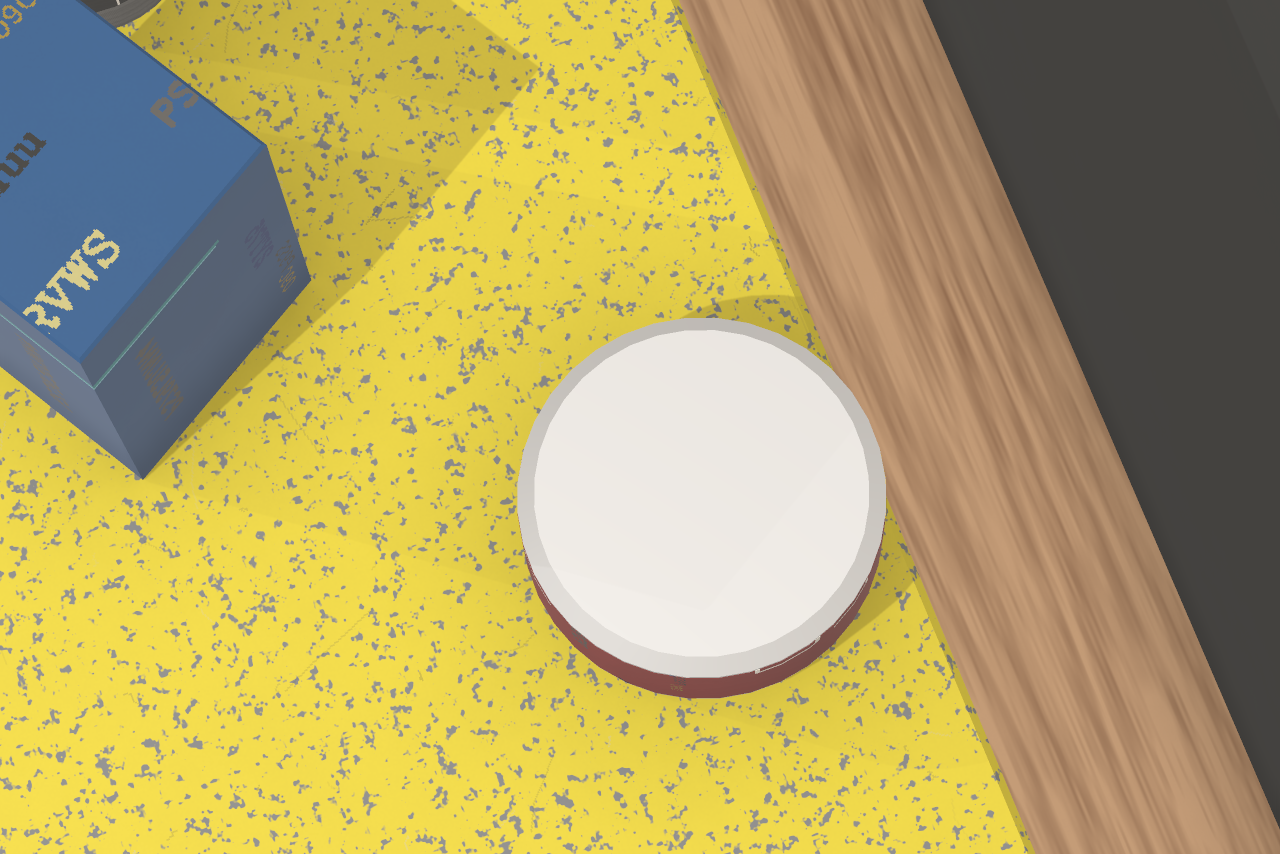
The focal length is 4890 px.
Find the distance between the can at pixel (702, 507) and the point at (498, 212). I need it in m. Answer in a sentence. Answer: The can at pixel (702, 507) and the point at (498, 212) sit about 0.10 meters from each other.
Find the distance between the point at (76, 381) and the point at (942, 32). I need it in m. Answer in a sentence. Answer: The point at (76, 381) and the point at (942, 32) sit about 1.00 meters from each other.
Find the distance between the point at (1109, 580) and the point at (854, 389). I need it in m. Answer in a sentence. Answer: The point at (1109, 580) and the point at (854, 389) sit about 0.13 meters from each other.
Find the distance between the point at (846, 814) and the point at (69, 343). I need it in m. Answer in a sentence. Answer: The point at (846, 814) and the point at (69, 343) sit about 0.22 meters from each other.
the depth at the can at pixel (702, 507) in m? Answer in a sentence. Answer: The depth at the can at pixel (702, 507) is 1.12 meters.
